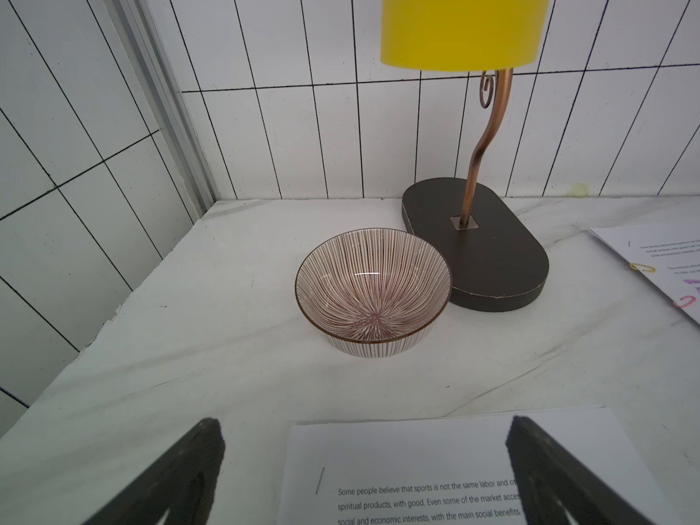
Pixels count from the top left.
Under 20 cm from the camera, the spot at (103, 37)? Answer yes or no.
no
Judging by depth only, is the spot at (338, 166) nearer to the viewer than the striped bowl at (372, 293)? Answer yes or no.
no
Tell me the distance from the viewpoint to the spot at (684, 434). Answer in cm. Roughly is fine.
17 cm or so.
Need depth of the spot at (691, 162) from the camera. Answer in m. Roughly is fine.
0.36 m or so.
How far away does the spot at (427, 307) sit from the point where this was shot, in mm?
208 mm from the camera.
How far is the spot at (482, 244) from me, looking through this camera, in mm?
That's 281 mm.
